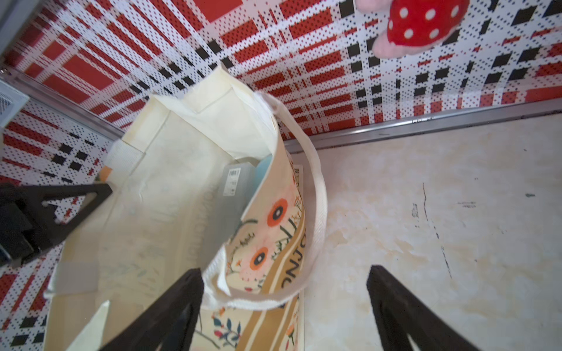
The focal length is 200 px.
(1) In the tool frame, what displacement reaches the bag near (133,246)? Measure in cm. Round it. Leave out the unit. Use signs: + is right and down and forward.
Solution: -22, 13, 15
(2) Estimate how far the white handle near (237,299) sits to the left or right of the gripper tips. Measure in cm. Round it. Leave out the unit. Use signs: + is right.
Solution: -3
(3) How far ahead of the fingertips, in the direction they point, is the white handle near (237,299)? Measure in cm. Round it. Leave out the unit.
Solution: 3
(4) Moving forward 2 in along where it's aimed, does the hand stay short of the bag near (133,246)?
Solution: yes
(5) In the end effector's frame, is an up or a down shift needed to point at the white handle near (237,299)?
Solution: down
